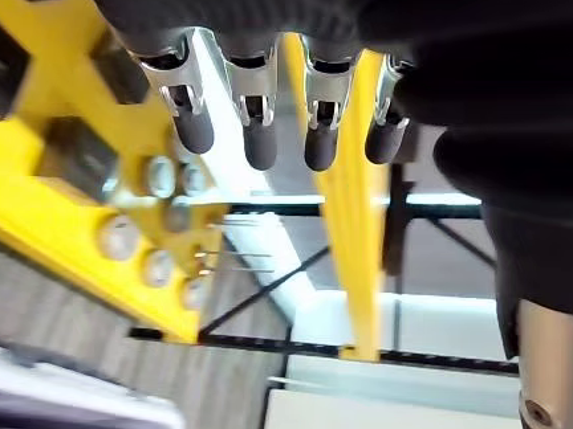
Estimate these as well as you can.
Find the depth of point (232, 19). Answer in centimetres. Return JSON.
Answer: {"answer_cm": 8.2}
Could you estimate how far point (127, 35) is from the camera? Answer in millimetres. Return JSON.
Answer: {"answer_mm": 96}
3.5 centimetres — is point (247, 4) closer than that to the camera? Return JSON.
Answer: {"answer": false}
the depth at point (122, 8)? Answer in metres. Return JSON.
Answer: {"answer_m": 0.086}
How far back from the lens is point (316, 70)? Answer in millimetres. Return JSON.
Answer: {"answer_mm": 135}
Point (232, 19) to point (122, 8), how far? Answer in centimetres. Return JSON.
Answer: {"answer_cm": 2.2}
